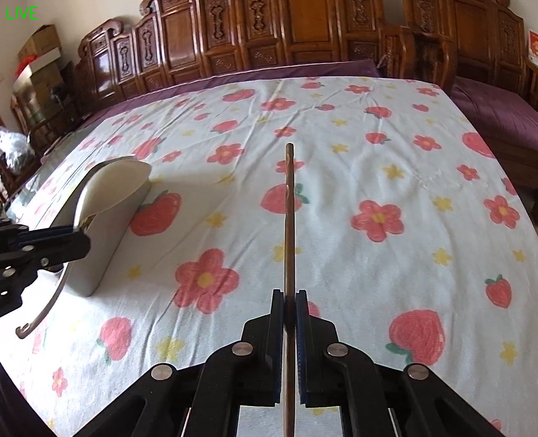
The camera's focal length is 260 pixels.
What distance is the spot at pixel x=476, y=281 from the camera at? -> around 17.3 cm
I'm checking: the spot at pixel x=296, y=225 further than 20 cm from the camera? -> yes
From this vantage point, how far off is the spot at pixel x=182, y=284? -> around 23.7 cm
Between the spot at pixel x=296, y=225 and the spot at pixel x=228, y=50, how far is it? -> around 124.9 cm
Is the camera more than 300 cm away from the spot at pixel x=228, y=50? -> no
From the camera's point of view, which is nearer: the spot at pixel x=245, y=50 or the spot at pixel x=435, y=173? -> the spot at pixel x=435, y=173
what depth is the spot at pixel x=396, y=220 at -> around 23.9 cm
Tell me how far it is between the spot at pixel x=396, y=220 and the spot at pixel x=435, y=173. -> around 10.7 cm
